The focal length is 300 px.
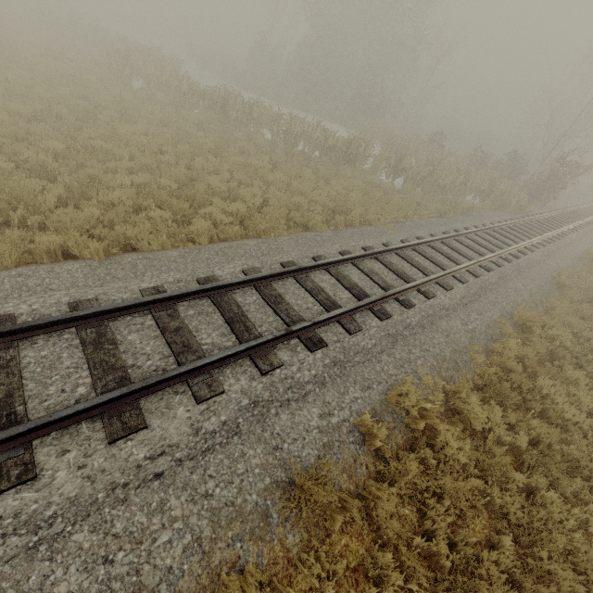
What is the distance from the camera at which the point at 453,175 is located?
18234mm

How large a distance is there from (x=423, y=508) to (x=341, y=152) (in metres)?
18.8

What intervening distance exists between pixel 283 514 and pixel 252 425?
1.09 metres

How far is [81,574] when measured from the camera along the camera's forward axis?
2674mm

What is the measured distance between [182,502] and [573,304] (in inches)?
512

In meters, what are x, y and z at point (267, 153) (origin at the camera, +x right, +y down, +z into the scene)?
(-1.59, -7.79, 16.12)

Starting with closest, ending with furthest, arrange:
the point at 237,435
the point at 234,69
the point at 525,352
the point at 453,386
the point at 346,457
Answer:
1. the point at 237,435
2. the point at 346,457
3. the point at 453,386
4. the point at 525,352
5. the point at 234,69

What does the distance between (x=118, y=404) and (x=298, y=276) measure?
14.1ft

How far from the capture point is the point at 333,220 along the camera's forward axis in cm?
1133

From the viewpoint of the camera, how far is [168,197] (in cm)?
870

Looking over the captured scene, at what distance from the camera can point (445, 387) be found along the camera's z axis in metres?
5.93

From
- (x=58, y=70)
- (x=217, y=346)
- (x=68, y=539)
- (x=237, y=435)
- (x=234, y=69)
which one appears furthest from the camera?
(x=234, y=69)

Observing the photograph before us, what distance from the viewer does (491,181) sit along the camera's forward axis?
20.8m

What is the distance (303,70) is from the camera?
33.0 meters

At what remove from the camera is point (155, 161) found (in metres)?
10.8

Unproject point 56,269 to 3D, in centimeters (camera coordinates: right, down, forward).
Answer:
(-435, -50, 538)

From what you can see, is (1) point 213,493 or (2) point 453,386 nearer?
(1) point 213,493

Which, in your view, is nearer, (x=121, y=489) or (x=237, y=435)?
(x=121, y=489)

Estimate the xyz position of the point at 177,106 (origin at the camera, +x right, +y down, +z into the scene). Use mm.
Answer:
(-7165, -11459, 17844)

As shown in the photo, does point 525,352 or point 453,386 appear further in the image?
point 525,352

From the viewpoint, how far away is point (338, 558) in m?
3.54
